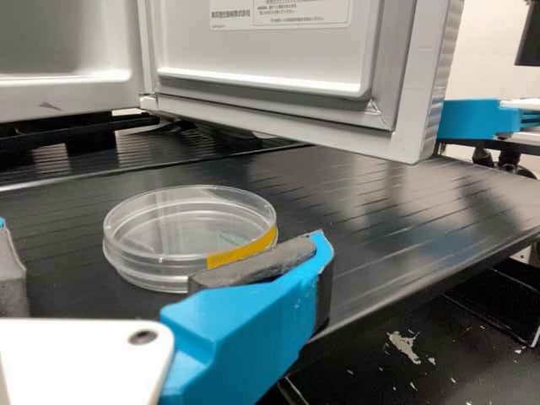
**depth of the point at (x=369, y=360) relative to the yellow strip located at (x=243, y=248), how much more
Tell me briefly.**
Something like 151 mm.

